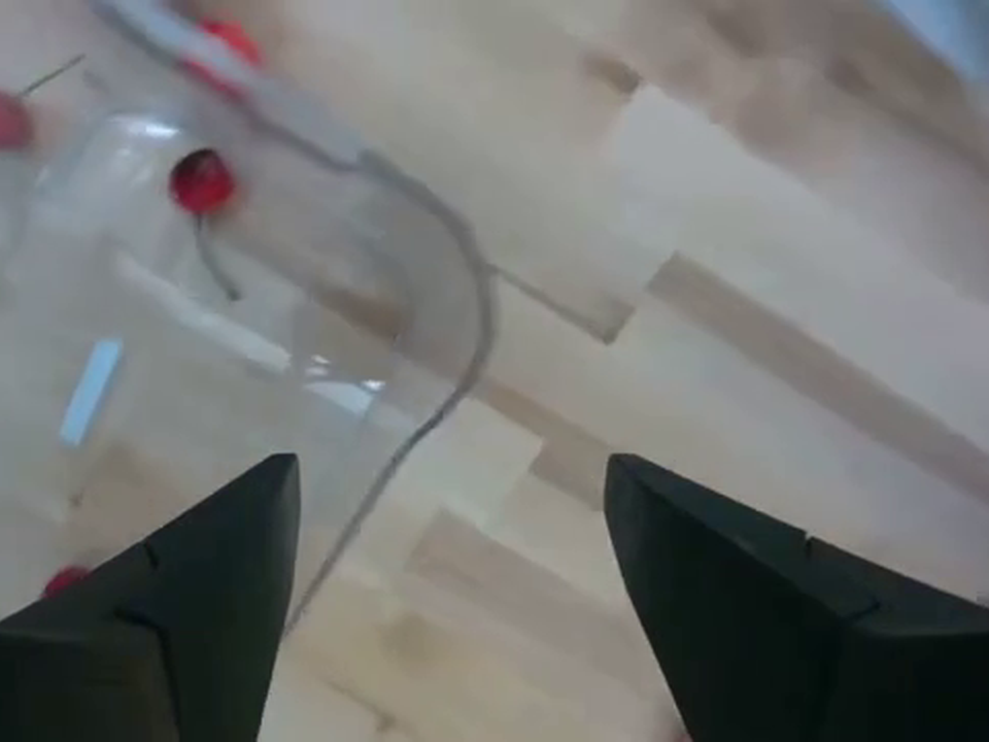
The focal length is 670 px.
Can you tell me whether moving the gripper 9 centimetres forward would leave its fingertips short of the container located at column 46, row 347? Answer: Yes.
Which way must the container located at column 46, row 347 move, left or right in the image, to line up with the gripper? Answer: Right.
